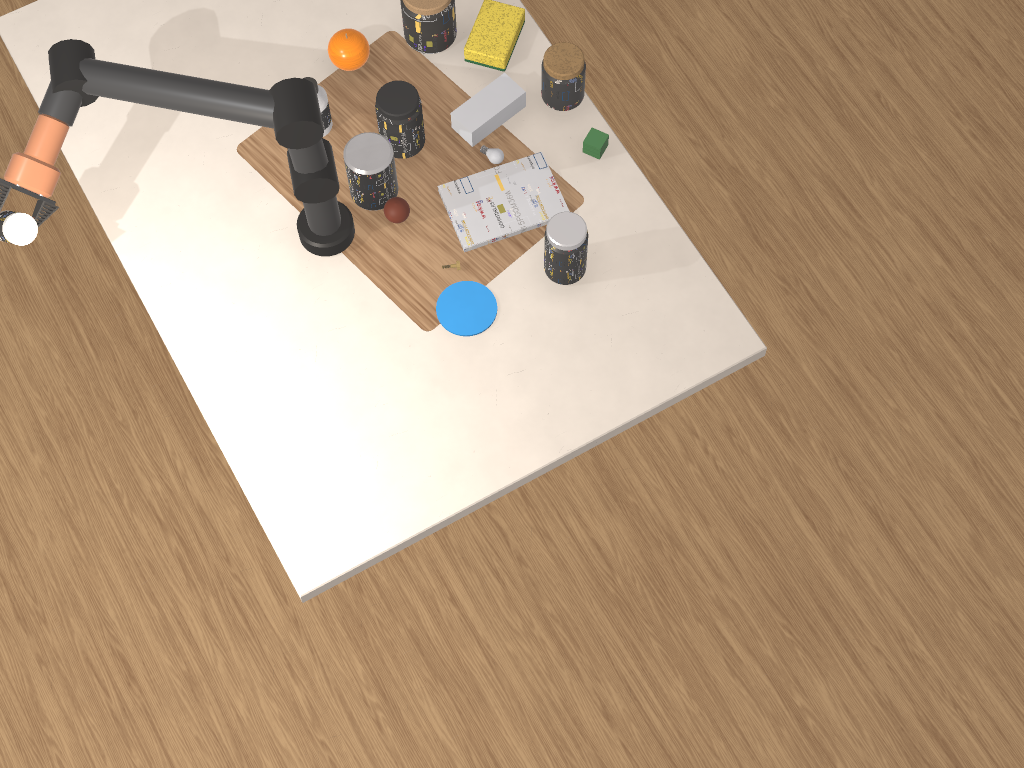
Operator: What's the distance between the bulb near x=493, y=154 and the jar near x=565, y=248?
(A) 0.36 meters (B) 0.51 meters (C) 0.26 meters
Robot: C
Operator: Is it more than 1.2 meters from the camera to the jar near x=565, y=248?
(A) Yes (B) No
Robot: A
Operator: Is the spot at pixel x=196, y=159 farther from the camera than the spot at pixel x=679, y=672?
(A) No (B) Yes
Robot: A
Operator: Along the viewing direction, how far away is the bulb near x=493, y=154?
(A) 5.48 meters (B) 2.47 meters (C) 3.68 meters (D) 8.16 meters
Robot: B
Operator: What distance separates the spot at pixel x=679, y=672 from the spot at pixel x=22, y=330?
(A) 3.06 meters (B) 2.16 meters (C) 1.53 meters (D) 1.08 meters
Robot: C
